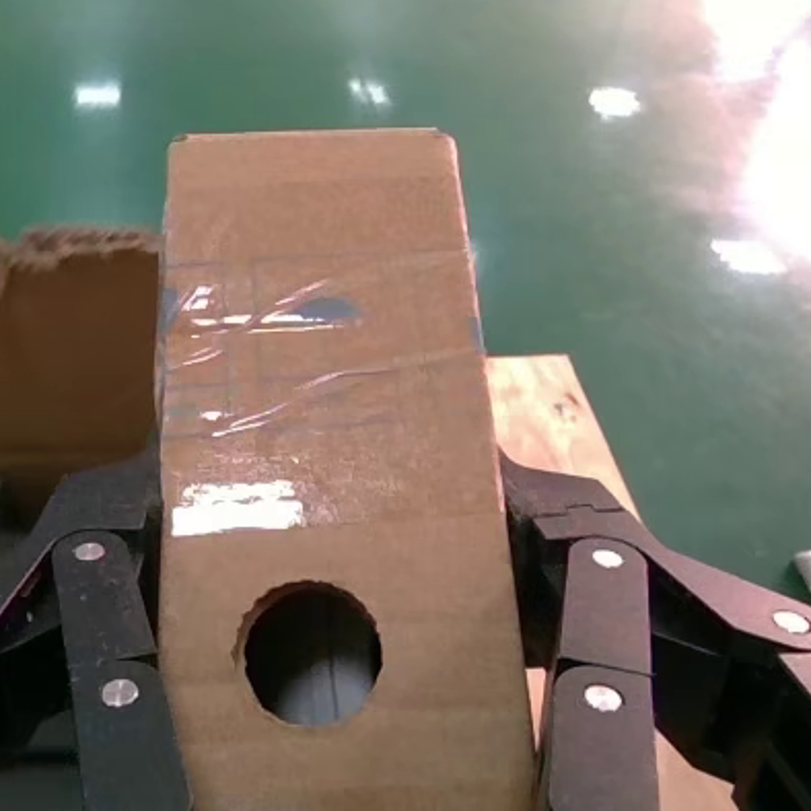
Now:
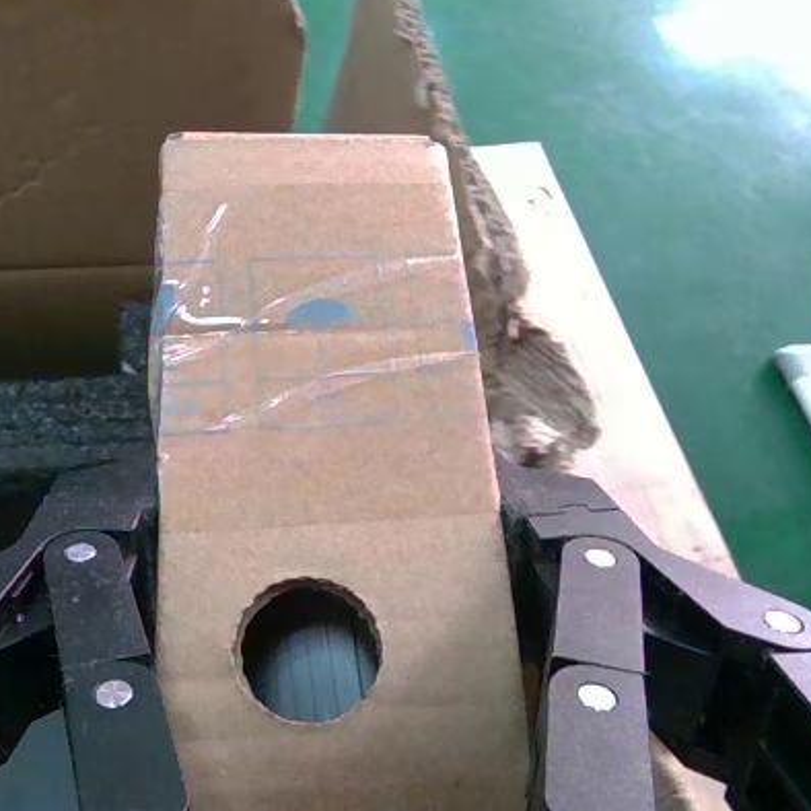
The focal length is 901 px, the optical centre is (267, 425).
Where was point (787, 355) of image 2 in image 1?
[806, 558]
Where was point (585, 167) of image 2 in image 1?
[611, 377]
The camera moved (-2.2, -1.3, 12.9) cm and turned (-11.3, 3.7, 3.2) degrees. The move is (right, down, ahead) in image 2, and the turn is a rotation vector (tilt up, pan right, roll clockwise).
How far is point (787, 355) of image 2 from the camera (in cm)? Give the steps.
In image 1: (806, 558)
Lens distortion: small
Corrected for the turn = (806, 558) rotated by (11.3, -3.7, -3.2) degrees = (728, 350)
Disparity in x = 728 - 787 = -59 px
Pixels from centre = 728 - 267 = 461 px
Depth = (focal length · move right - pixels from centre · move ahead) / disparity = (901 · (-2.2) - 461 · 12.9) / (-59) = (-1982.2 - 5946.9) / (-59) = -7929.1 / (-59) = 134.4 cm
